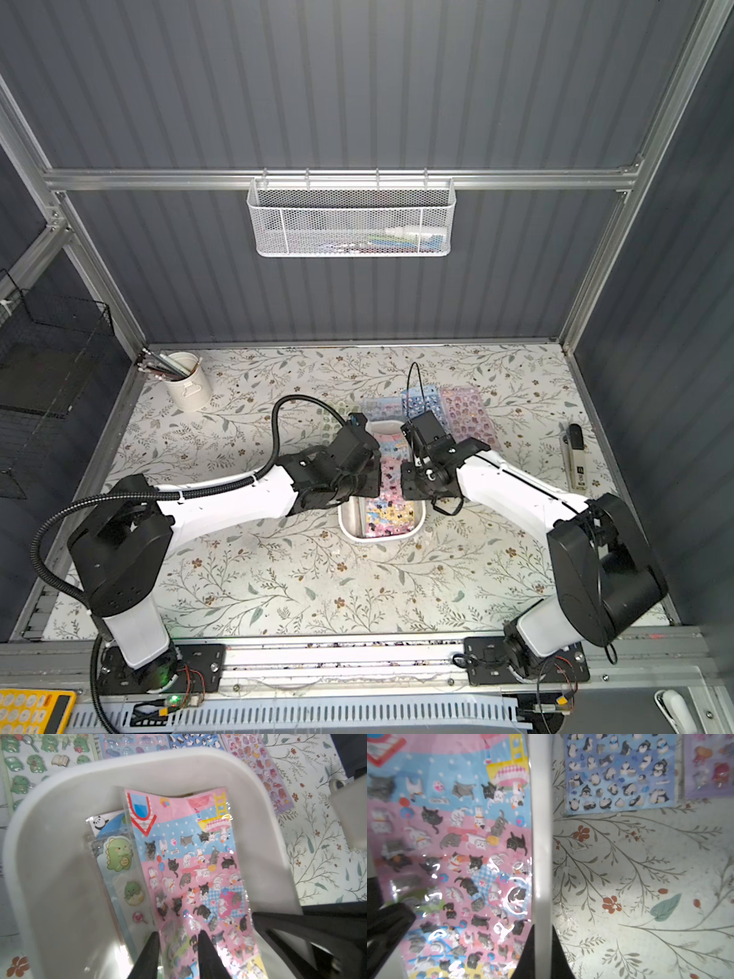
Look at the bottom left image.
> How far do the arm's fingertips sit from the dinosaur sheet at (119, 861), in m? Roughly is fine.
0.07 m
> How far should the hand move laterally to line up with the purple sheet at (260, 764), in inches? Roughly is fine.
6 in to the right
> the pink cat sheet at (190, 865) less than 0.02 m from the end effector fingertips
No
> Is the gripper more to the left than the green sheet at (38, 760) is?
No
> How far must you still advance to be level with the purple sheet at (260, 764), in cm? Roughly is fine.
25 cm
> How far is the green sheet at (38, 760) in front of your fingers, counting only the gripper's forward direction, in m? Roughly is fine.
0.13 m
